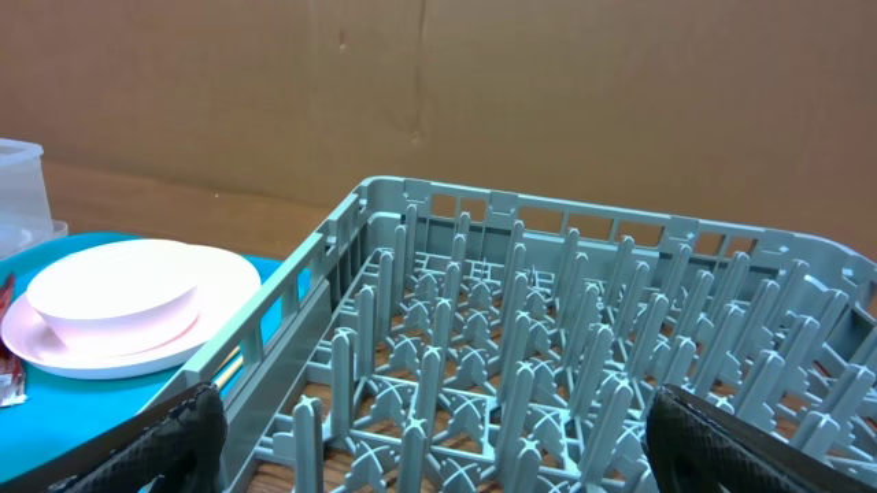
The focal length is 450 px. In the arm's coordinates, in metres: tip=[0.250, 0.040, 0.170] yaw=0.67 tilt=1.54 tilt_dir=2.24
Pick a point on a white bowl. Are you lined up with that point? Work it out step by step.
White bowl: at (114, 300)
Going straight down, the gripper lands: below the picture
Gap right in the picture ~ -0.223 m
Gap up in the picture ~ 0.197 m
Picture right, in the arm's axes = (cos(yaw), sin(yaw)) = (cos(0.67), sin(0.67)) = (0.784, 0.621)
Picture up, in the arm's axes = (-sin(yaw), cos(yaw)) = (-0.621, 0.784)
Move = gap right * picture right + gap up * picture up = -0.223 * (0.784, 0.621) + 0.197 * (-0.621, 0.784) = (-0.297, 0.016) m
Target = tip + move = (0.250, 0.040) + (-0.297, 0.016) = (-0.047, 0.056) m
Distance to move = sqrt((-0.297)**2 + 0.016**2) = 0.297 m
Lined up (within 0.02 m)? 0.297 >= 0.02, so no
